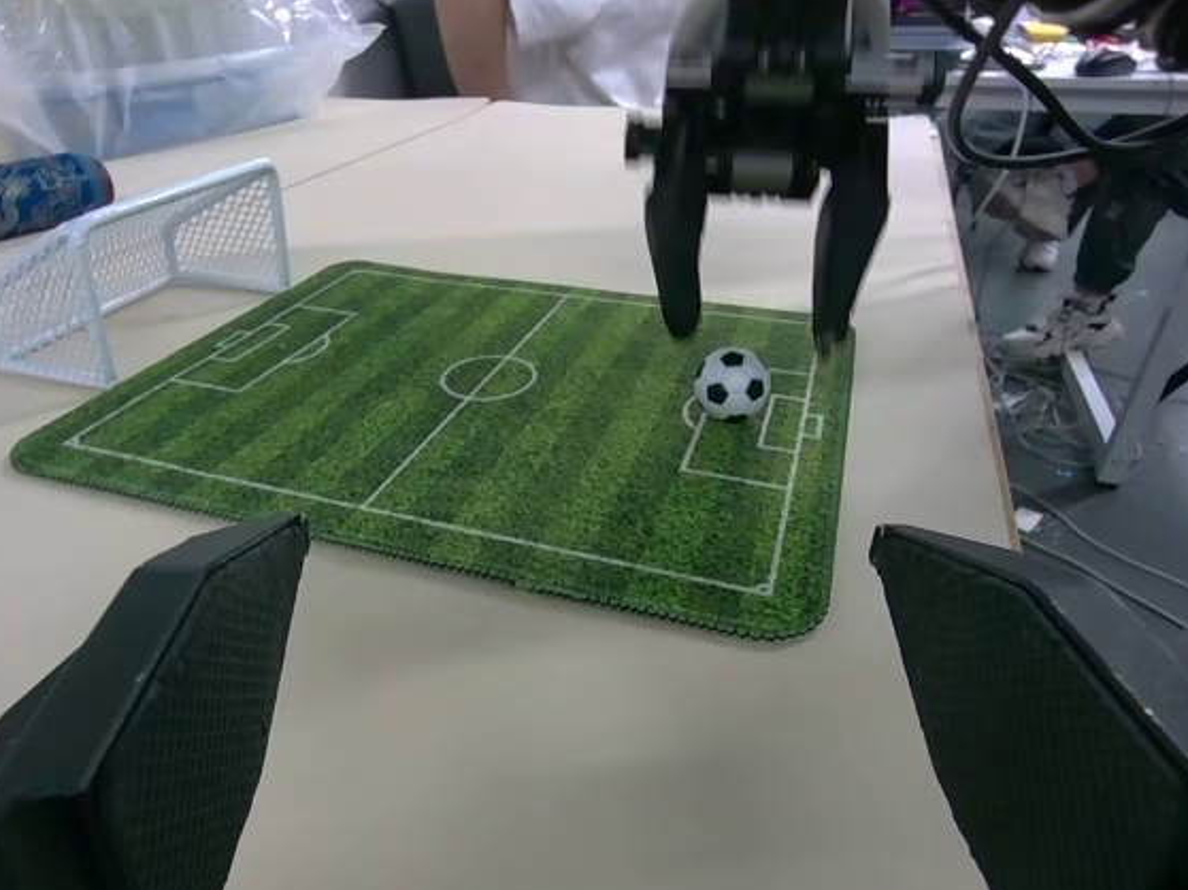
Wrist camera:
| the soccer ball near column 733, row 386 measured width | 2.3 cm |
| the soccer ball near column 733, row 386 depth (from camera) | 25.5 cm |
